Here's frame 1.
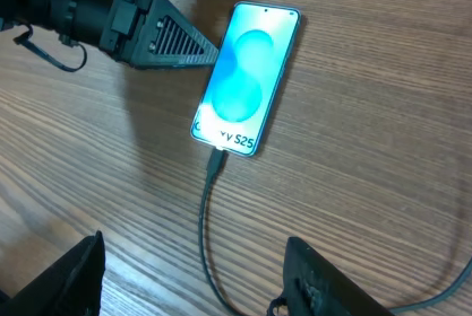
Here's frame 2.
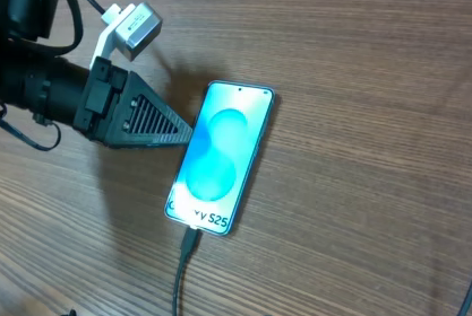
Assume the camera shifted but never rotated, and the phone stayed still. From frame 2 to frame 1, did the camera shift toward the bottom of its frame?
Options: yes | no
yes
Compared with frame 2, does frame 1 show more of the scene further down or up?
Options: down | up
down
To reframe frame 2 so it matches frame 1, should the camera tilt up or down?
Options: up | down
down
